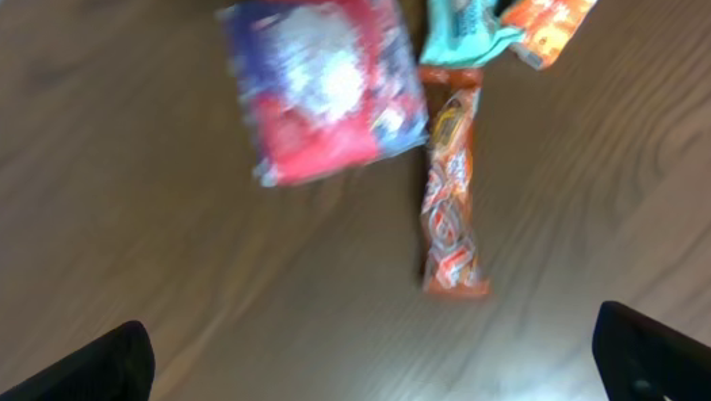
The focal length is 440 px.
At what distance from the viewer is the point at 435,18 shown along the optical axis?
331 millimetres

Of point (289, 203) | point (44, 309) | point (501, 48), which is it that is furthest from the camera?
point (44, 309)

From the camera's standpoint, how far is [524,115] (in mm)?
345

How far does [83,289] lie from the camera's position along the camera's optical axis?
15.15 inches

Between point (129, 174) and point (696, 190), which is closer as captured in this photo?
point (696, 190)

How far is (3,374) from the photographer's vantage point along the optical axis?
39.4cm

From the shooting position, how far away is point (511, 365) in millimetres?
349

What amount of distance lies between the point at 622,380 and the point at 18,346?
0.47m

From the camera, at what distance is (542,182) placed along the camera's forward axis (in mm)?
344

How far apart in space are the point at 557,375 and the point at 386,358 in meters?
0.14

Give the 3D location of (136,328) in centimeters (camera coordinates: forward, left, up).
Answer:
(9.2, 4.5, -2.6)

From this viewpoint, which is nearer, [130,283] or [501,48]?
[501,48]

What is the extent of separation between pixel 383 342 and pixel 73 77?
0.35m

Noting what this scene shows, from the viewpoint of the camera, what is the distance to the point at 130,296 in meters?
0.38

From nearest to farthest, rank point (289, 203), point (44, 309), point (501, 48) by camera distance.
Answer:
point (501, 48), point (289, 203), point (44, 309)

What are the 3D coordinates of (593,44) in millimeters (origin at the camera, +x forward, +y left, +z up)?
(338, -187, 123)

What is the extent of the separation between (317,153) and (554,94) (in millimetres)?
194

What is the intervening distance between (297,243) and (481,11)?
0.23 meters

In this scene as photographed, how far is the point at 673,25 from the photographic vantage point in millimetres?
332

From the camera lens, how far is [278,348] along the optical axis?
1.208 feet

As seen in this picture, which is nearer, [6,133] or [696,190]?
[696,190]

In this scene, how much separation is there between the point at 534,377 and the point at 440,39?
27.3 cm

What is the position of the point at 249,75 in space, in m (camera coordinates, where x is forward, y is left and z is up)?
(0.309, 0.075, 0.089)
